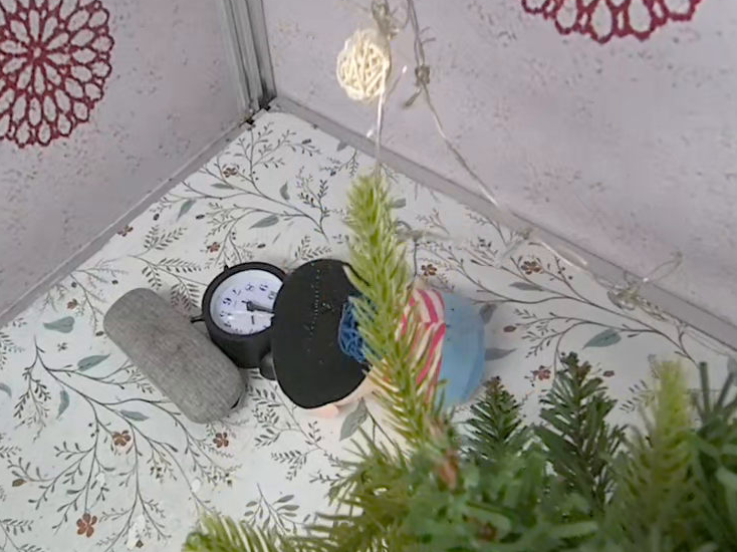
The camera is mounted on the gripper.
1. Which side of the black alarm clock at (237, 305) do I nudge, left or right, so it ends up farther from the middle of the image?
Right.
2. With the camera turning rightward, would whatever is at the centre of the current view leave the shot later or earlier than the black alarm clock?
Later.
